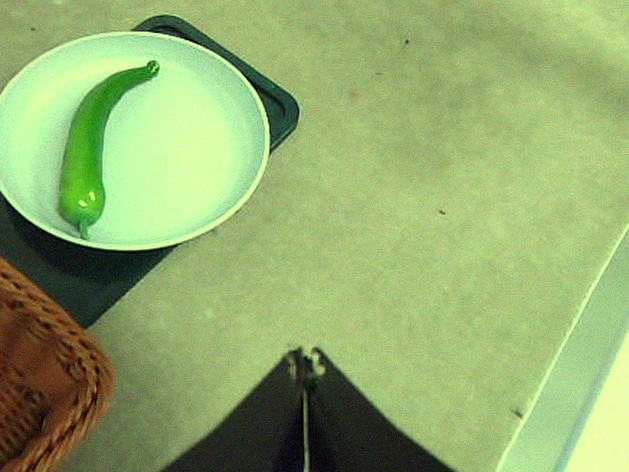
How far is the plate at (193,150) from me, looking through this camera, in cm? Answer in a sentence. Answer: In camera coordinates, the plate at (193,150) has a depth of 51.2 centimetres.
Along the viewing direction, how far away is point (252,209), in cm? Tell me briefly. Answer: Point (252,209) sits 50.0 centimetres from the camera.
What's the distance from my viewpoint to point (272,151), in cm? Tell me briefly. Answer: The distance from the camera to point (272,151) is 53.0 centimetres.
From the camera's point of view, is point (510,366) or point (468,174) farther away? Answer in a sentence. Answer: Ranking point (468,174) and point (510,366) by depth, the farther comes out as point (468,174).
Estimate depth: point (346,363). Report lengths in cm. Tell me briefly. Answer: The scene depth at point (346,363) is 45.1 centimetres.
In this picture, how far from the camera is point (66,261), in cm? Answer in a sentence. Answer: The distance from the camera to point (66,261) comes out to 45.0 centimetres.
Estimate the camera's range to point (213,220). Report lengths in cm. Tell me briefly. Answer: Measured from the camera, point (213,220) is 46.2 centimetres away.
